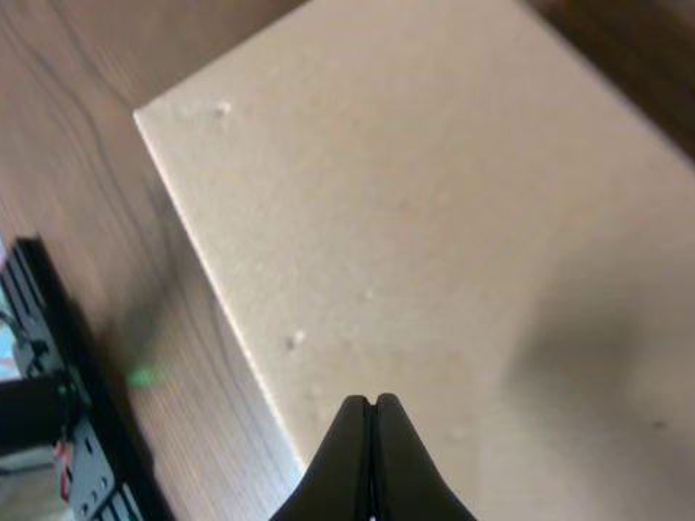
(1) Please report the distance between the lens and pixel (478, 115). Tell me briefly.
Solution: About 15.2 cm from the camera.
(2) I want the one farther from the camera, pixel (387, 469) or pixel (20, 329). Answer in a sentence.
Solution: Pixel (20, 329) is more distant.
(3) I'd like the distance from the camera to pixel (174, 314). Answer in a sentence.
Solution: I'd estimate 39.5 cm.
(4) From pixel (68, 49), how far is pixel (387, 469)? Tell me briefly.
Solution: About 59.9 cm, straight-line.
